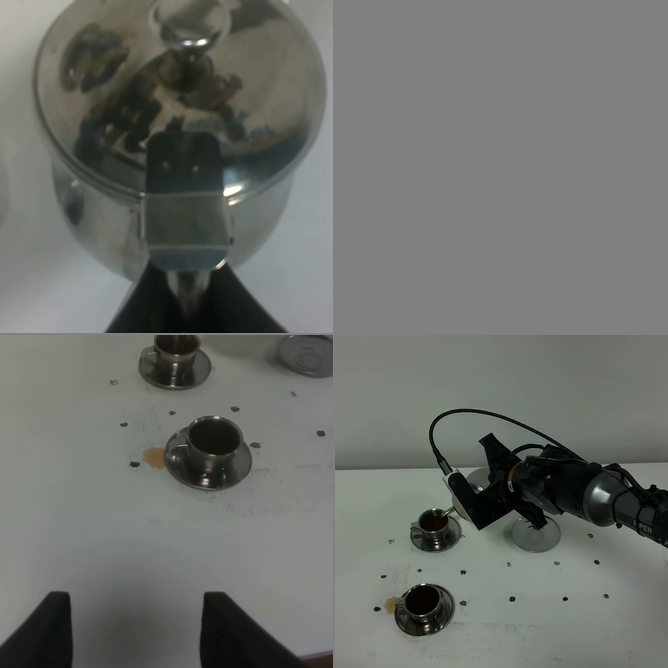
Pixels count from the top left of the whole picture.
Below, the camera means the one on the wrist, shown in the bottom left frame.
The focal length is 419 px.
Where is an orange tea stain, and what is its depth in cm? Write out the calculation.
Position in the image: (155, 458)
Endpoints: (143, 458), (163, 458)
Size in the image = 163 - 143 = 20 px
Physical size: about 2.3 cm
Depth = focal length * physical size / size in the image = 419 * 2.3 / 20 = 48.2 cm
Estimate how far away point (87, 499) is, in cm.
42.5
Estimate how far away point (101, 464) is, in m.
0.454
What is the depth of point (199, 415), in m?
0.503
